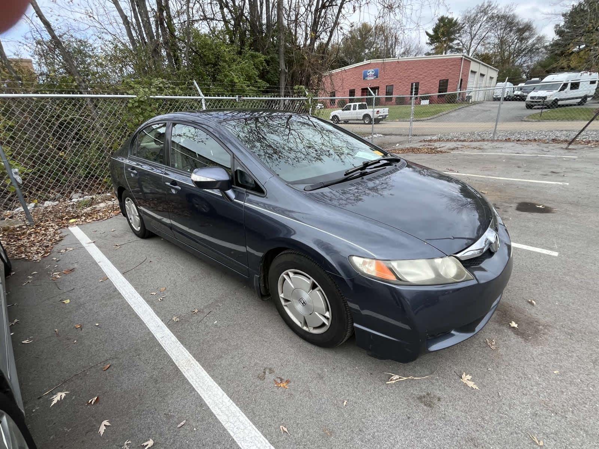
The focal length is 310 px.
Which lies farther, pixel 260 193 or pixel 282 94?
pixel 282 94

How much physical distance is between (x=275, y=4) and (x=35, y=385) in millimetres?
9809

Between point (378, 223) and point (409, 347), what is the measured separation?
2.39 ft

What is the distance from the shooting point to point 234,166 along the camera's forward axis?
8.21 ft

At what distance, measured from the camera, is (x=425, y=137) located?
14.2 meters

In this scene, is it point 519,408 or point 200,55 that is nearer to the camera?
point 519,408

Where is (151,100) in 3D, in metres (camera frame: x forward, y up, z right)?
(6.28, 2.49, -2.95)

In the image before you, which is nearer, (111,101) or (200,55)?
(111,101)

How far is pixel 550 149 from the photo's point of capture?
9.26m

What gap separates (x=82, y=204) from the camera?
5.83 metres

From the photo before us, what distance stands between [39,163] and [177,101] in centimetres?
293

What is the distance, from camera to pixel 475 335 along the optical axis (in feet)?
7.46

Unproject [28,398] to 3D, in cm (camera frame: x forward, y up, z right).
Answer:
(201, -111, -173)

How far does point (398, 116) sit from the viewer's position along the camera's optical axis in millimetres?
22281

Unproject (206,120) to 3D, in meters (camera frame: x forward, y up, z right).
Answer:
(2.88, 0.95, -0.86)

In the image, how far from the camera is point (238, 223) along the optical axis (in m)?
2.44

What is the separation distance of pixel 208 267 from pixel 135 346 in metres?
1.19

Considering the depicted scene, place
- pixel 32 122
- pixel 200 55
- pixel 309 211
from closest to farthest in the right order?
pixel 309 211 < pixel 32 122 < pixel 200 55

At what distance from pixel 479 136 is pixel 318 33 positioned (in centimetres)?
785

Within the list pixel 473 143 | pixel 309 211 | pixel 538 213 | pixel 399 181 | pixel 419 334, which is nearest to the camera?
pixel 419 334

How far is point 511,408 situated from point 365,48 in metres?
10.4

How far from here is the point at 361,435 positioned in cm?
168

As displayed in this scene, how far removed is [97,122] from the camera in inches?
246
